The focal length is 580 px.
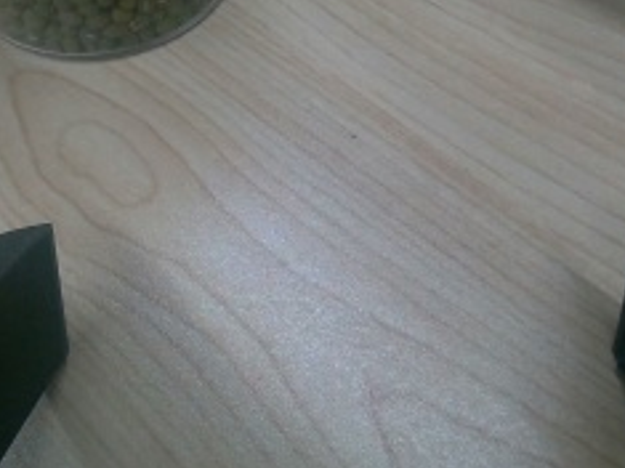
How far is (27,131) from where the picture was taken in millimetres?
109

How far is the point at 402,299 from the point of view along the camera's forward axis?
0.314 feet

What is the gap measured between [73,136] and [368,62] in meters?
0.06

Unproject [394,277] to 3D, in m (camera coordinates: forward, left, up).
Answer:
(0.097, -0.014, -0.007)

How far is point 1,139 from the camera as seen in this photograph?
4.25 inches

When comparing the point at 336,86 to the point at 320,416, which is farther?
the point at 336,86

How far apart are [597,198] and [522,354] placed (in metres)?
0.03

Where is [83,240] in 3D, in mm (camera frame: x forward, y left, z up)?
(99, 40, -1)

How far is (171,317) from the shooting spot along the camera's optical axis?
0.308ft

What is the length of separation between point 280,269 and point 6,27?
76 millimetres

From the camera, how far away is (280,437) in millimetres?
86

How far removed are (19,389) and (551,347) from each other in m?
0.08

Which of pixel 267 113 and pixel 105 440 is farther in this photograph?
pixel 267 113

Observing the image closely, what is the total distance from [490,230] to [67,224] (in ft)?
0.24

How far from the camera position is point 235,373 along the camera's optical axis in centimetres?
9.0

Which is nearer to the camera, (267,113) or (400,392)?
(400,392)

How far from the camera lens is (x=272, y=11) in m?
0.12

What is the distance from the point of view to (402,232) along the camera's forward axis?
0.330 ft

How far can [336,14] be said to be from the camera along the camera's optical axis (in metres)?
0.12

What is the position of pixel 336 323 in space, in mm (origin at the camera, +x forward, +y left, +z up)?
(94, -4, -14)

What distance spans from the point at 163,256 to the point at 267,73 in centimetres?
4.3
